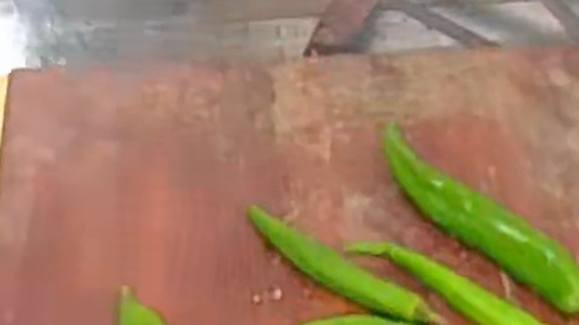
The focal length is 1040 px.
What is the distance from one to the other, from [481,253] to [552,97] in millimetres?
137

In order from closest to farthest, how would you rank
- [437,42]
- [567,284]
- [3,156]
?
[567,284] → [3,156] → [437,42]

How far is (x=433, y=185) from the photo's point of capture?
55.7cm

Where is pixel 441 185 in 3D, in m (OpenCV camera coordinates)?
(0.082, 0.012, 0.556)

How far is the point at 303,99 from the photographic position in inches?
24.22

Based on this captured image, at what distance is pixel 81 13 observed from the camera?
0.683 metres

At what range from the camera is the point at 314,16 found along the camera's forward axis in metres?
0.677

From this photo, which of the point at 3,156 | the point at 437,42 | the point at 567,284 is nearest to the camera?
the point at 567,284

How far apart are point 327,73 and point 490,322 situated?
195 mm

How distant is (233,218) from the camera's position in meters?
0.568

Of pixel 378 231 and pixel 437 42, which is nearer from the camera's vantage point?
pixel 378 231

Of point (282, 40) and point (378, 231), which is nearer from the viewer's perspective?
point (378, 231)

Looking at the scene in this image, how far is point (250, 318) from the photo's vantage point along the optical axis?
1.719 feet

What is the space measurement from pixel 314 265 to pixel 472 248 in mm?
84

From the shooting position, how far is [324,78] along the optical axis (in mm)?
630

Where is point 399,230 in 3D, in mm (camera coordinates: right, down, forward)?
(60, 37, 565)

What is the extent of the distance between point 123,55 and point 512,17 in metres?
0.255

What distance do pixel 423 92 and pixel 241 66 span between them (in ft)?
0.367

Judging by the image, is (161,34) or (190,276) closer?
(190,276)

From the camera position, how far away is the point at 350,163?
587 mm

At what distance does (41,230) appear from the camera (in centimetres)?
56.8

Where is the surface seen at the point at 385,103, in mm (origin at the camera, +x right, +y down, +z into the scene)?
(57, -35, 620)

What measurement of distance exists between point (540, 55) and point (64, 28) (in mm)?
305
